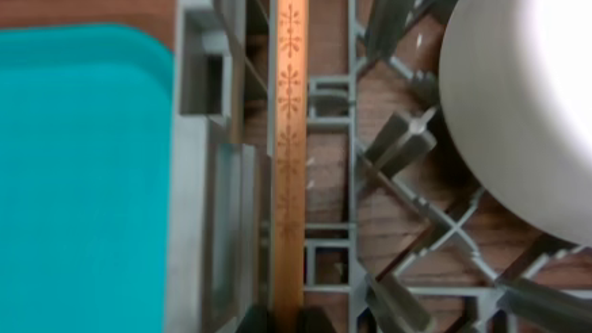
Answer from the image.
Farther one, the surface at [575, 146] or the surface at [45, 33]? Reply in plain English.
Between the surface at [575, 146] and the surface at [45, 33], the greater distance from the camera belongs to the surface at [45, 33].

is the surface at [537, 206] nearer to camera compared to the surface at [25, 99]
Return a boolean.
True

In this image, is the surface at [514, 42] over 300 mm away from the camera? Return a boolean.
False

